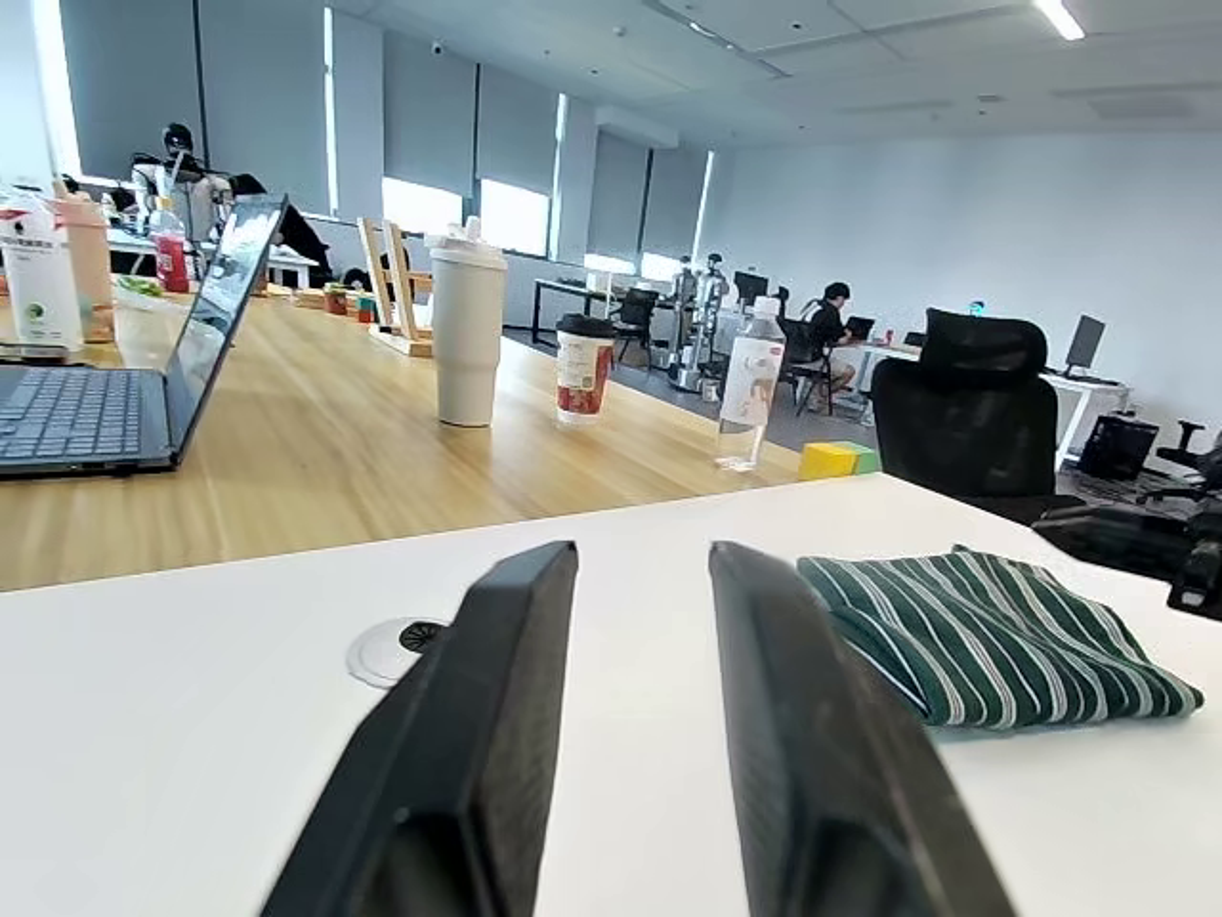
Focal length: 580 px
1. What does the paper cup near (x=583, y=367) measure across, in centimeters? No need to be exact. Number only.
7
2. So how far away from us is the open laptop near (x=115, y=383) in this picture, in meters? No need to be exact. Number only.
0.57
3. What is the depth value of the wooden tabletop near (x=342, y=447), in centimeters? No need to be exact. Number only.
53
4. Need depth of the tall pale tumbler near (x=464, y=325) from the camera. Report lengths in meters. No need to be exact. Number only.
0.62
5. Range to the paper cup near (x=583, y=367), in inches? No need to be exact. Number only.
29
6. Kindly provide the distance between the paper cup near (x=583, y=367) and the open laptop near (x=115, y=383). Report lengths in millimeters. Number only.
489
